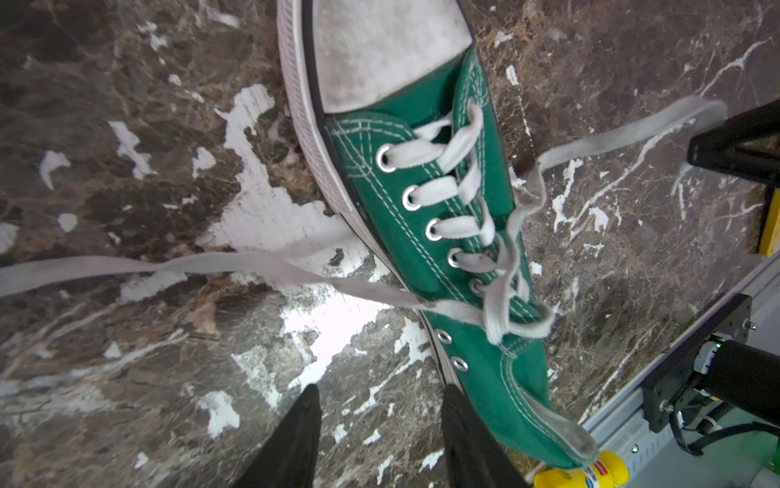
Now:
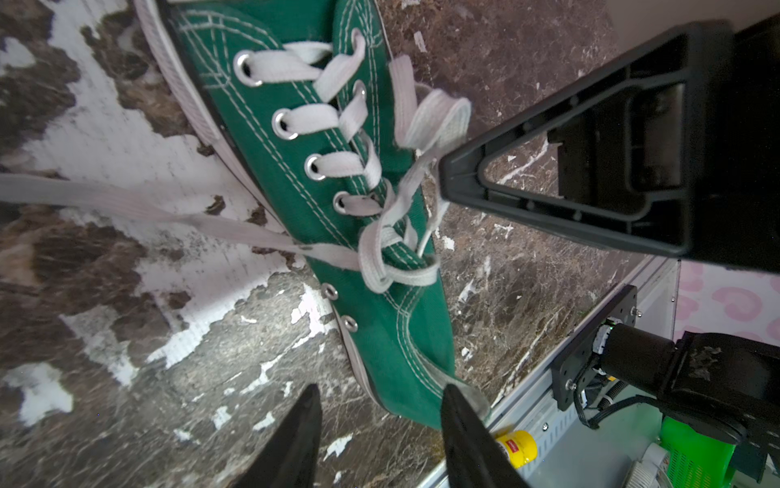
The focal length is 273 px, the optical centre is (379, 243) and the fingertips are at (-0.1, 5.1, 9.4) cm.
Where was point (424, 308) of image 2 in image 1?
[527, 349]
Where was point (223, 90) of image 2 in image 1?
[365, 178]
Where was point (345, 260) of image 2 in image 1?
[465, 316]
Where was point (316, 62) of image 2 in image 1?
[436, 137]
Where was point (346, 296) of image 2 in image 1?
[458, 341]
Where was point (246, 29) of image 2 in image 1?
[387, 127]
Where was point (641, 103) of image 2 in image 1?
out of view
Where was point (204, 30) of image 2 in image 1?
[354, 133]
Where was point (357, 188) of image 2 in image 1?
[472, 247]
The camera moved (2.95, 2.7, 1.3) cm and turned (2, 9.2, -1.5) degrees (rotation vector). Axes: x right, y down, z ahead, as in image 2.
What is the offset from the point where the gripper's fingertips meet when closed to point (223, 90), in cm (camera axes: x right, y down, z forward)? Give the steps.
Same point in image 1: (365, 178)
Lens distortion: small
Corrected for the turn = (365, 178) rotated by (-2, -9.2, 1.5) degrees = (322, 186)
Parallax in x = 322 − 223 = 99 px
Pixels from centre = 322 − 379 = -57 px
Depth = (focal length × move right − pixels from centre × move ahead) ÷ parallax = (273 × 2.95 − (-57) × 1.3) ÷ 99 = (805.35 − (-74.1)) ÷ 99 = 879.45 ÷ 99 = 8.9 cm
Right of the camera ≈ -5.1 cm
Down from the camera ≈ -4.7 cm
From the fingertips = (right, down, depth) − fingertips = (-5.1, -4.7, 8.9) − (-0.1, 5.1, 9.4) = (-5.0, -9.8, -0.5) cm
Between the fingers? no
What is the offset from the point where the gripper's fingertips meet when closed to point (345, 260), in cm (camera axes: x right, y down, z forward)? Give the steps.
Same point in image 1: (465, 316)
Lens distortion: small
Corrected for the turn = (465, 316) rotated by (-2, -9.2, 1.5) degrees = (417, 325)
Parallax in x = 417 − 345 = 72 px
Pixels from centre = 417 − 379 = 38 px
Depth = (focal length × move right − pixels from centre × move ahead) ÷ parallax = (273 × 2.95 − 38 × 1.3) ÷ 72 = (805.35 − 49.4) ÷ 72 = 755.95 ÷ 72 = 10.5 cm
Right of the camera = (x − centre x) × depth ÷ focal length = (345 − 379) × 10.5 ÷ 273 = -1.3 cm
Down from the camera = (y − centre y) × depth ÷ focal length = (260 − 243) × 10.5 ÷ 273 = 0.7 cm
From the fingertips = (right, down, depth) − fingertips = (-1.3, 0.7, 10.5) − (-0.1, 5.1, 9.4) = (-1.2, -4.4, 1.1) cm
Between the fingers? no
